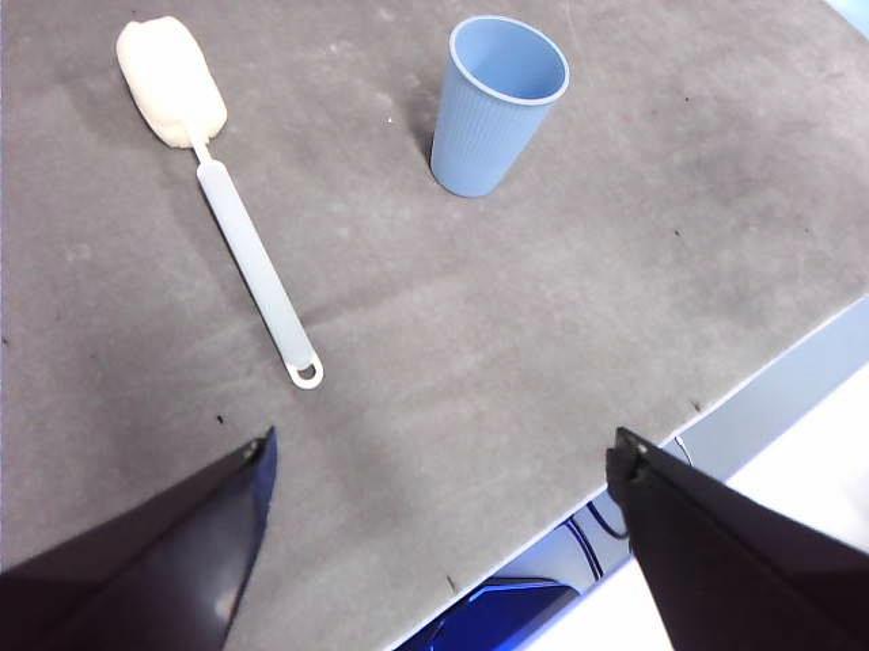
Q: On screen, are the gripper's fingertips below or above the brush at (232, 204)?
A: below
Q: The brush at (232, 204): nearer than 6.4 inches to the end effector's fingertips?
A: no
